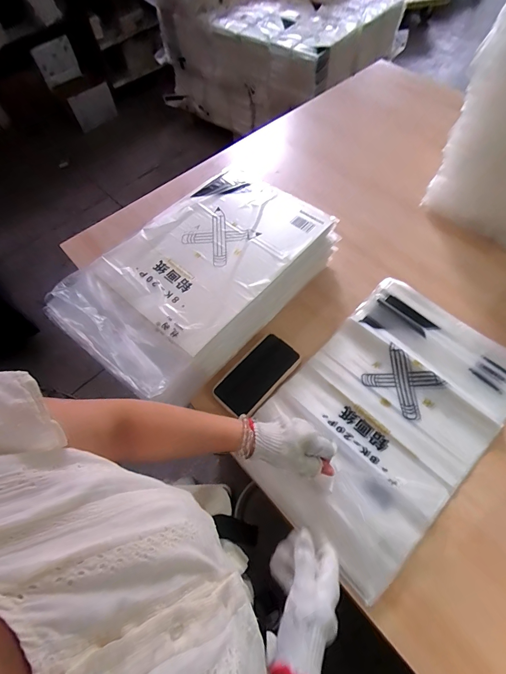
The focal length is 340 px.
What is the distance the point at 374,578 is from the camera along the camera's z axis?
0.461 metres

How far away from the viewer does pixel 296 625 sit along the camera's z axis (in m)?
0.367

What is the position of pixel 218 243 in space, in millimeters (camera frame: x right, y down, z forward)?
(-63, -174, 628)

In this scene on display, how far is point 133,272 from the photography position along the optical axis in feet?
1.967

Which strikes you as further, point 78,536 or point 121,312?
point 121,312

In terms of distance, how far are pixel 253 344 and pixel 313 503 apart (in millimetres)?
292

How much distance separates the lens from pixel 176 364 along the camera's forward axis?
0.522m

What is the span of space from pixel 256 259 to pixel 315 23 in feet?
6.169

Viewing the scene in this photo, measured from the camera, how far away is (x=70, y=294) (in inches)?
22.38

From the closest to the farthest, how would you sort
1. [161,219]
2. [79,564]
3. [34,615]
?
[34,615], [79,564], [161,219]

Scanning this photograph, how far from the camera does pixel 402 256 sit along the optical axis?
82.4cm

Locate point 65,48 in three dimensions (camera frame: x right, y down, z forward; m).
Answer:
(-1.109, -1.707, 1.999)

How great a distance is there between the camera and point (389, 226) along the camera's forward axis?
0.872m

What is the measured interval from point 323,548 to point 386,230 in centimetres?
74.0

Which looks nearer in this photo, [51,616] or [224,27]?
[51,616]

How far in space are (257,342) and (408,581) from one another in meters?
0.434

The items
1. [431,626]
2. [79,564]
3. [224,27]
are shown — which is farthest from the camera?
[224,27]

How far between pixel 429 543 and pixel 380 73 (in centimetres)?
132.3

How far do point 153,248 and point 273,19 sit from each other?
1824mm

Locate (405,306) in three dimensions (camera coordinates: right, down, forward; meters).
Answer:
(0.307, -0.062, 0.682)

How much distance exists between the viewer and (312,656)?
1.146ft

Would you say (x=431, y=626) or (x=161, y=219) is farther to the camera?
(x=161, y=219)

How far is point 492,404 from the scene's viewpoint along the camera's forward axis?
571 millimetres
